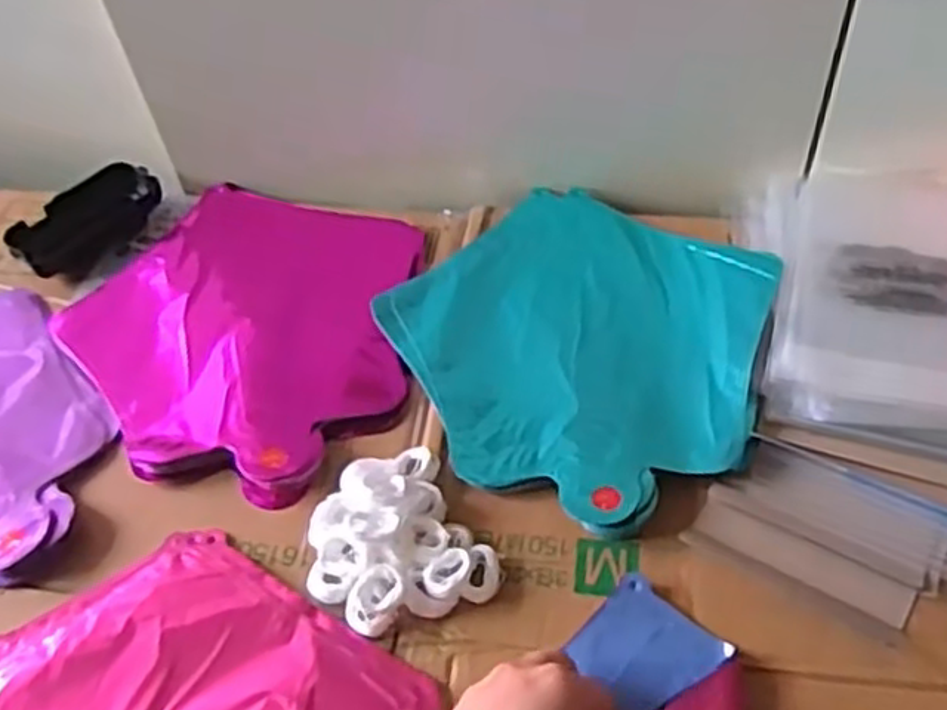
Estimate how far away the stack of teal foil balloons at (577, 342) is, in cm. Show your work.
Edges: (373, 316), (771, 316)
Physical size ~ 24.4 cm
Size in the image = 771 - 373 = 398 px
Focal length ~ 950 px
Depth = focal length * physical size / size in the image = 950 * 24.4 / 398 = 58.2 cm
